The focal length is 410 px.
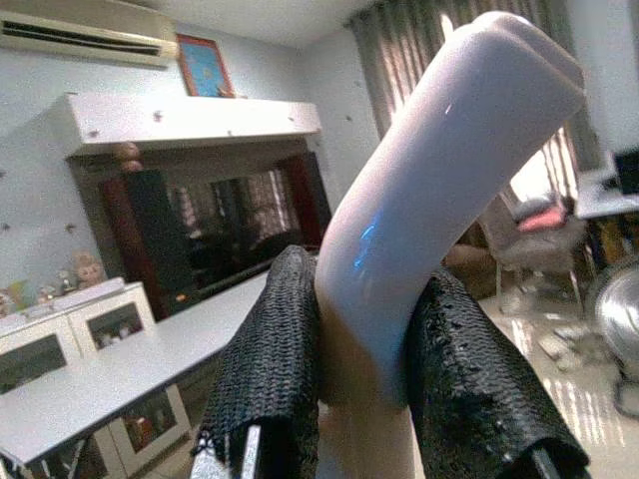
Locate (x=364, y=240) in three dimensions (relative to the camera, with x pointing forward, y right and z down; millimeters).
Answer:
(72, 8, 1)

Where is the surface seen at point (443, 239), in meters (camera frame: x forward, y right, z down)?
(0.072, 0.022, 0.000)

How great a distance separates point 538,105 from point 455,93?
14 mm

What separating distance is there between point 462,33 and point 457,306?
0.159 feet

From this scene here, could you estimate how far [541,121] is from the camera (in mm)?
69

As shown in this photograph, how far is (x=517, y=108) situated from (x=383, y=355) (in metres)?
0.049

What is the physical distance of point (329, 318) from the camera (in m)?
0.076

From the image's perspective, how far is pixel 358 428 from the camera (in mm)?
83

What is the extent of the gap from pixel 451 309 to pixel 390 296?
1.1 cm

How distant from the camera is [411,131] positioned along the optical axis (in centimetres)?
7.1

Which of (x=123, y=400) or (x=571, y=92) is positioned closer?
(x=571, y=92)

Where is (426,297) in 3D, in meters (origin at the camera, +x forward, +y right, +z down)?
(0.074, 0.020, 0.011)

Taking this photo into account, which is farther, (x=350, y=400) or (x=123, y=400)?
(x=123, y=400)

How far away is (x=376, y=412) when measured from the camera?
81 mm

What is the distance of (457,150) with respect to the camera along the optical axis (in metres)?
0.068

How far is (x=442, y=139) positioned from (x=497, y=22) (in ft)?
0.071

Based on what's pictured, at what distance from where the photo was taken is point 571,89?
0.222ft

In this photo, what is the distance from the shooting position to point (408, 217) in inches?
2.75

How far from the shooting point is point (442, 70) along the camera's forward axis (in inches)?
2.76
